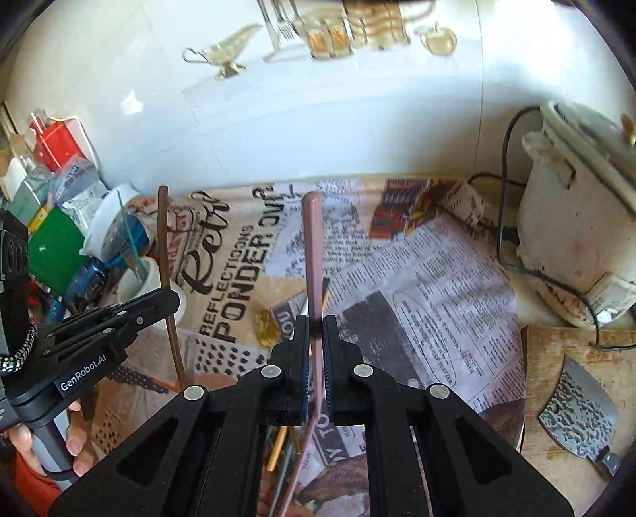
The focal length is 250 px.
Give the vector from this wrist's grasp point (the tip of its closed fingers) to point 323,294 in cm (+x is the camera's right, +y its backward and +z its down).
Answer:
(1.5, -18.2, 0.3)

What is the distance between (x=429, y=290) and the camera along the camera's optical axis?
0.28 metres

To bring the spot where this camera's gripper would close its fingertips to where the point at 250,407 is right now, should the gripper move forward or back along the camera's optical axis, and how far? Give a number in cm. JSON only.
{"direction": "back", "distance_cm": 6.9}

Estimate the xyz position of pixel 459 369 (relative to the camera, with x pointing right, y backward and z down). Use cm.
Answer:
(16.1, -21.1, 11.5)

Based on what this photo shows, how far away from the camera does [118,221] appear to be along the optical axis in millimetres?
394

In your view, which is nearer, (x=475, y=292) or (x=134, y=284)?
(x=475, y=292)

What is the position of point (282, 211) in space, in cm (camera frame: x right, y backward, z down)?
(-5.2, -43.2, -9.2)

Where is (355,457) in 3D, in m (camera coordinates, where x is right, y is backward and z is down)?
(0.046, -0.188, 0.197)

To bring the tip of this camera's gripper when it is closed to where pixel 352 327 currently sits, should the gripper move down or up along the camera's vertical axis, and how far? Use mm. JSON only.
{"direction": "down", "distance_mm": 39}

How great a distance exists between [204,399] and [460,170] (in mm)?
409

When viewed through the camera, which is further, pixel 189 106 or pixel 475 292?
pixel 189 106

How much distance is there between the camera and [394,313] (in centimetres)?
27.0

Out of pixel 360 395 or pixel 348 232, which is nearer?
pixel 360 395

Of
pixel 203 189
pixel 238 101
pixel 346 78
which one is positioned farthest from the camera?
pixel 203 189

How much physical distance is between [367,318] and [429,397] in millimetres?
217

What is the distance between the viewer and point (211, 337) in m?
0.32

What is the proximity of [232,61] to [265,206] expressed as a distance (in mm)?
271

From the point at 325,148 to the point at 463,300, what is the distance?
0.950 feet

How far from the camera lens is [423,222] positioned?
0.34 metres

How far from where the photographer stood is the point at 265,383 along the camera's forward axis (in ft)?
0.23

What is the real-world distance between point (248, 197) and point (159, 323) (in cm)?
26.2

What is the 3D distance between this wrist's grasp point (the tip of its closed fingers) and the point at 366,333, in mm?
157

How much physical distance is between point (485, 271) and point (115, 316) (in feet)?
1.27

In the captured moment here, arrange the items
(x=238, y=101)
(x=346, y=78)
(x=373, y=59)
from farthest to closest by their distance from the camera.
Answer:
1. (x=238, y=101)
2. (x=346, y=78)
3. (x=373, y=59)

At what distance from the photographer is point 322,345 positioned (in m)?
0.10

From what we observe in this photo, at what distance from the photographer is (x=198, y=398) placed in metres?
0.06

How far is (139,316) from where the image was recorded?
12.7cm
